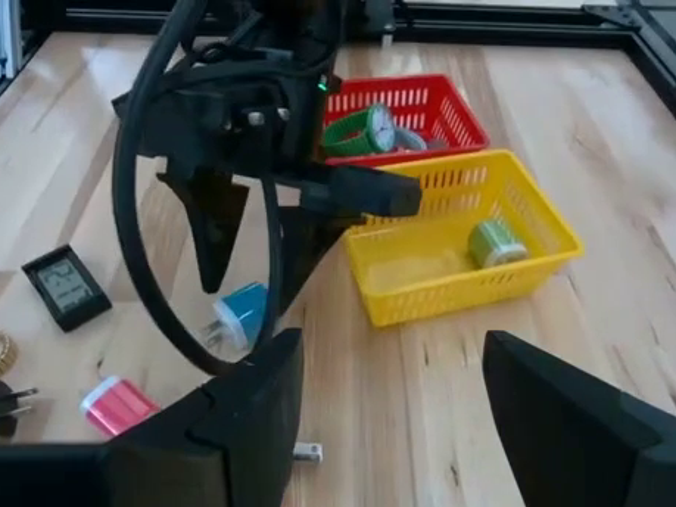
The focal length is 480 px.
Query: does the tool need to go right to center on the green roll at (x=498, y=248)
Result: Yes
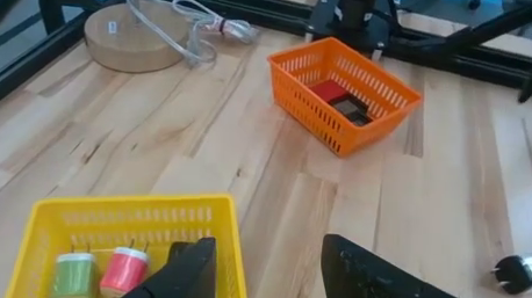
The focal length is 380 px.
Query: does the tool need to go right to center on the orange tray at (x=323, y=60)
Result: Yes
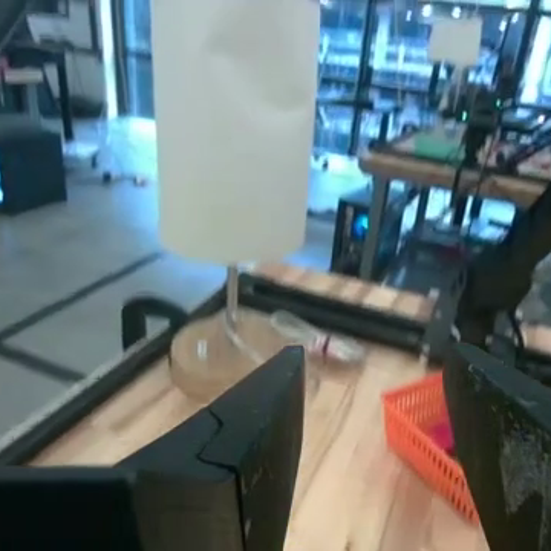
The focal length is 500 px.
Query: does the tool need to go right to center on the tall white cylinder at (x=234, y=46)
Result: No
